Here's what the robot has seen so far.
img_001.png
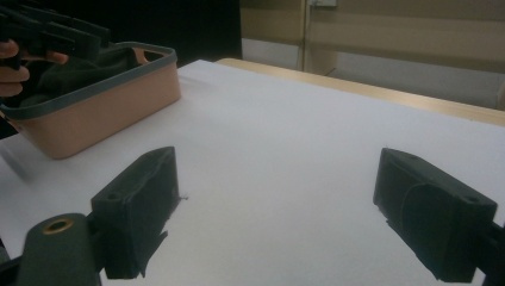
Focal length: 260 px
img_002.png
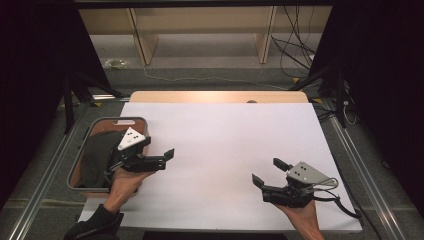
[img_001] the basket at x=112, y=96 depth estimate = 39.3 cm
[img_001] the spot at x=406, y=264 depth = 22.5 cm
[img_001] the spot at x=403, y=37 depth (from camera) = 139.4 cm
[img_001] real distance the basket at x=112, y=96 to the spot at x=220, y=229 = 27.1 cm
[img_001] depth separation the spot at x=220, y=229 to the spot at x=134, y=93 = 15.3 cm
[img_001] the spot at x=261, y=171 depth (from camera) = 33.4 cm
